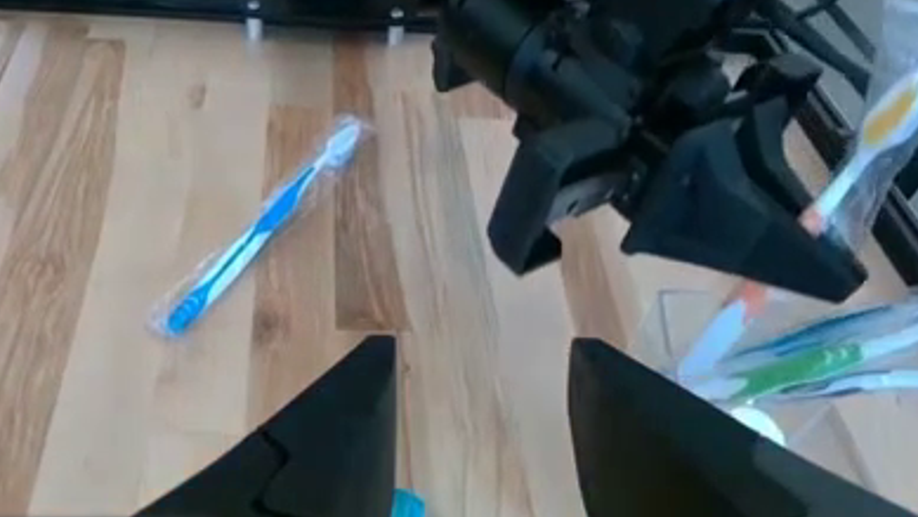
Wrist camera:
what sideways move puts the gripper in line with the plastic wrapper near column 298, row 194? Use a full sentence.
The lateral move that lines the hand up with the plastic wrapper near column 298, row 194 is 7.8 centimetres to the left.
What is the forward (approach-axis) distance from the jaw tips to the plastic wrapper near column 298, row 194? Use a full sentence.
Only counting the approach direction, the plastic wrapper near column 298, row 194 is forward of the fingertip plane by 34.1 centimetres.
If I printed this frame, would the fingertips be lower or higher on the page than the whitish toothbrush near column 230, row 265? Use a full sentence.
In the frame, the fingertips appear lower than the whitish toothbrush near column 230, row 265.
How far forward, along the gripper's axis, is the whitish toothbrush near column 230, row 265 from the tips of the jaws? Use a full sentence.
The forward offset of the whitish toothbrush near column 230, row 265 from the gripper's fingertips along the approach axis is 29.0 centimetres.
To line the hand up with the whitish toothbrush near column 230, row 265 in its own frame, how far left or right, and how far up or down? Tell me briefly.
You'd move 10.9 centimetres to the left and 10.6 centimetres down.
